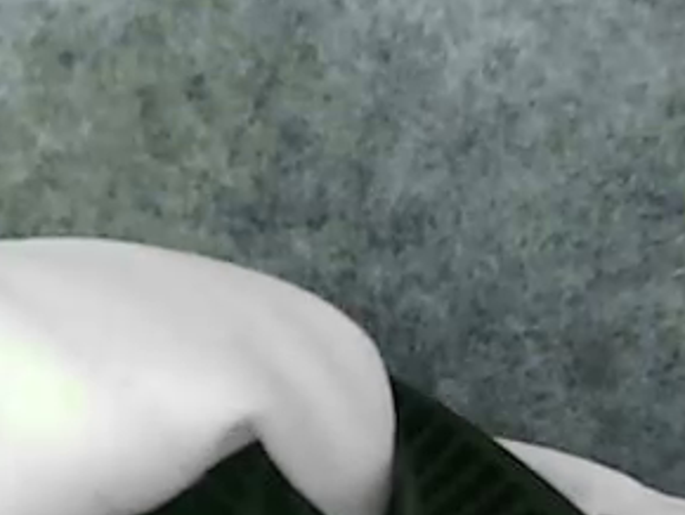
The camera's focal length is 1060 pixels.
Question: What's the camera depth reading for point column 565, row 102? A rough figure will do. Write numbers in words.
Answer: twelve centimetres

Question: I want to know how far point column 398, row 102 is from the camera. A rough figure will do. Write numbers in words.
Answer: twelve centimetres

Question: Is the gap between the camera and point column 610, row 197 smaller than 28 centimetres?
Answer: yes

